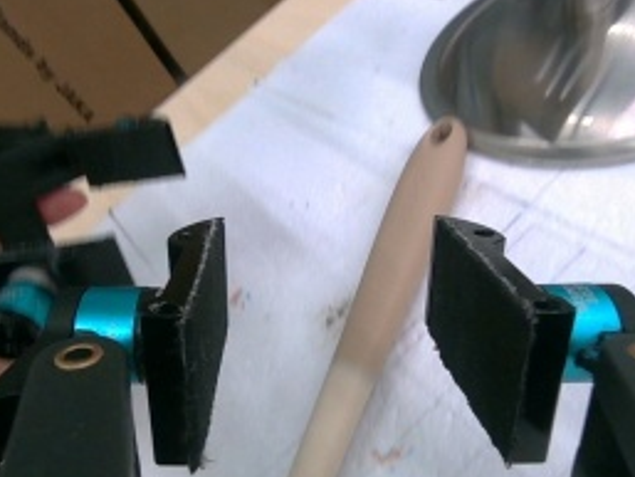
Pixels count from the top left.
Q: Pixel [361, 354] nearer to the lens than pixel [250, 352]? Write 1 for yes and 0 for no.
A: 1
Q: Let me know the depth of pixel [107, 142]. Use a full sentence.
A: Pixel [107, 142] appears at a camera distance of 19.3cm.
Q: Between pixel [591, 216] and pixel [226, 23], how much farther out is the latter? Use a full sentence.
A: Relative to the camera, pixel [226, 23] is deeper than pixel [591, 216] by 154.9cm.
